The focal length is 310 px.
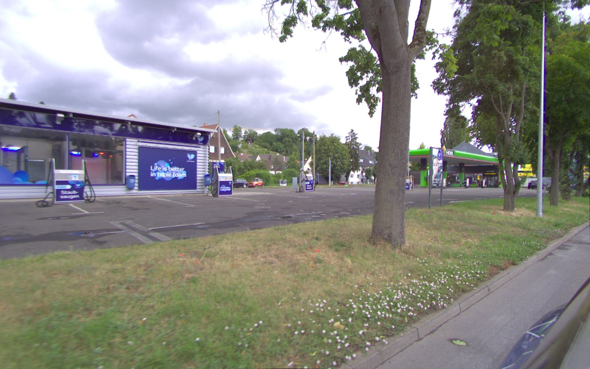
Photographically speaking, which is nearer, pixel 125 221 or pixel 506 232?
pixel 506 232

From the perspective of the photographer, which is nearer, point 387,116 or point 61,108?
point 387,116

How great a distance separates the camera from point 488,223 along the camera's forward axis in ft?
28.8

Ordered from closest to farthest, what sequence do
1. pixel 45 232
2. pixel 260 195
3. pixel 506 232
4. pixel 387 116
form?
pixel 387 116 < pixel 45 232 < pixel 506 232 < pixel 260 195

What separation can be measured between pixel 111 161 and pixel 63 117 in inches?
227

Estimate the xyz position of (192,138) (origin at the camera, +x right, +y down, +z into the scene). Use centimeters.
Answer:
(-618, -253, 1908)

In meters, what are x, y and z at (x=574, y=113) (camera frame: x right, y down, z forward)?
(14.23, -3.25, 15.31)

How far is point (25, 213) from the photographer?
33.2 feet

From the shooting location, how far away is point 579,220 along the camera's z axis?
11.3 meters

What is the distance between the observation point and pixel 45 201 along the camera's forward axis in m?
13.4

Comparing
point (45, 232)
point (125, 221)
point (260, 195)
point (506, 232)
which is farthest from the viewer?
point (260, 195)

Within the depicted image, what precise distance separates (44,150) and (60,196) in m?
7.29

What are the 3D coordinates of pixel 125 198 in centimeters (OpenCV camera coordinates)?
(-848, 87, 1564)

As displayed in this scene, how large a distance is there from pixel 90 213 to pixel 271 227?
22.7 feet

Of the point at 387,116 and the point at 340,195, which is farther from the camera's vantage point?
the point at 340,195

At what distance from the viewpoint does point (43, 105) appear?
43.3 feet

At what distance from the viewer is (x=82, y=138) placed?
16.7 meters

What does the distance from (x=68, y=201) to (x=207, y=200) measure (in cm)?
577

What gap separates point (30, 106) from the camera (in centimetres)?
1293

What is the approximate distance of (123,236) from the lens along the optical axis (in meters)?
6.63

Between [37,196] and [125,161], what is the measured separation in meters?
3.98

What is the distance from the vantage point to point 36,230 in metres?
7.26

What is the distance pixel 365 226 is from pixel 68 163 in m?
14.6
